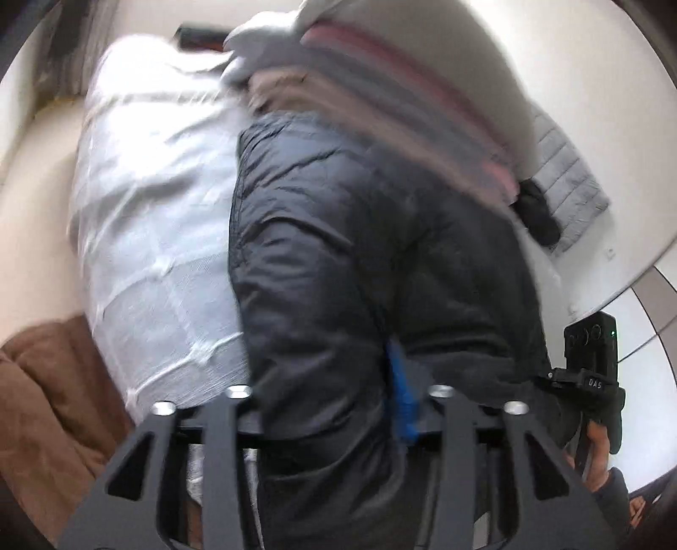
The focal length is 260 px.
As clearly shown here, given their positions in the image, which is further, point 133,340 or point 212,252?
point 212,252

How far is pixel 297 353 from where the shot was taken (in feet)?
0.305

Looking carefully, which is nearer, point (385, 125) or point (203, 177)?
point (203, 177)

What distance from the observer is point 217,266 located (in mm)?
179

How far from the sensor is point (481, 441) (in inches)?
2.33

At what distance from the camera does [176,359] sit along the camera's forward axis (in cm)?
13.1

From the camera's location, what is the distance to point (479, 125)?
1.943 feet

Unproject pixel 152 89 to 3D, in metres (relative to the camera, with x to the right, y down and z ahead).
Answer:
(-0.367, -0.372, 0.313)

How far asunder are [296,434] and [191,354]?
9.6cm

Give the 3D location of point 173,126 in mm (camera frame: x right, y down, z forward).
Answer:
(-224, -206, 261)

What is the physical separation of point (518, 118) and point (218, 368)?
0.957m

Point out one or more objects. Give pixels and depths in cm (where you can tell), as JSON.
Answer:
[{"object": "black jacket", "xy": [360, 262]}, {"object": "white bedspread", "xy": [156, 236], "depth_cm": 16.0}]

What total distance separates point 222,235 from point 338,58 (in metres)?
0.462

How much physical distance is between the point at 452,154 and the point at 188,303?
73.7 cm

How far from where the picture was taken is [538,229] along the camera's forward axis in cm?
108.7

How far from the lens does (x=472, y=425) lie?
0.189 feet

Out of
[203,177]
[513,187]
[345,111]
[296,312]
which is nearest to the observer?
[296,312]

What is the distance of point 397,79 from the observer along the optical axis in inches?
17.41
